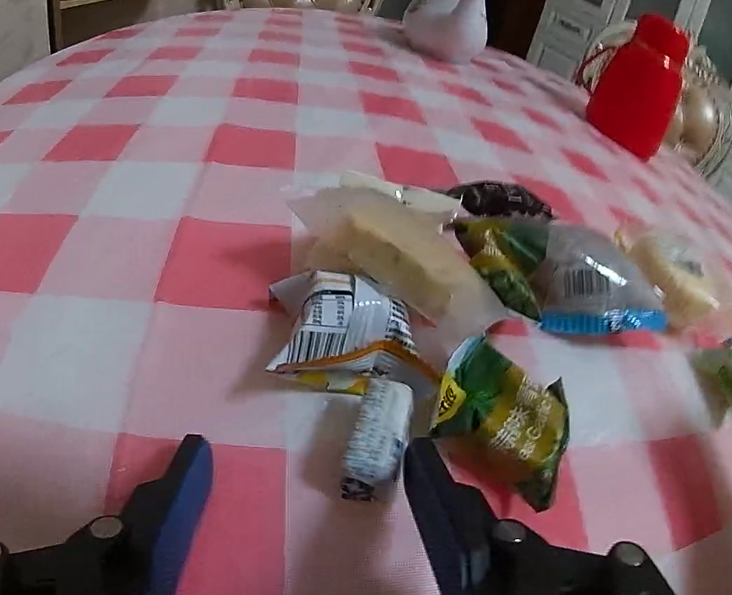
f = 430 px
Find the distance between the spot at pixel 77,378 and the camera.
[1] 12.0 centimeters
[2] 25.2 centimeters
[1]
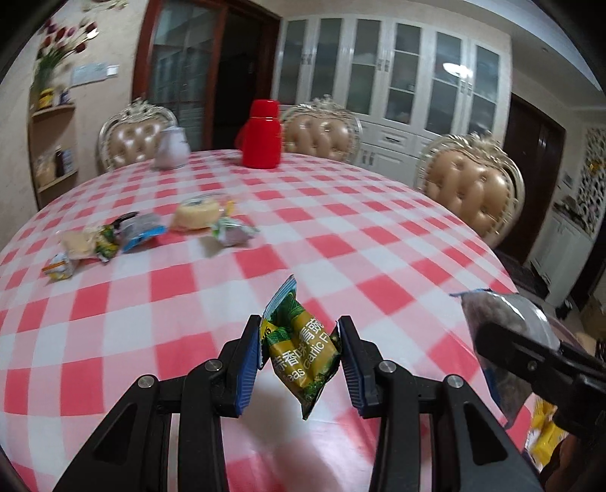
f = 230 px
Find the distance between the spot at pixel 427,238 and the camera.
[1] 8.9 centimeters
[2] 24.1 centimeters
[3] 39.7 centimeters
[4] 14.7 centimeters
[3]
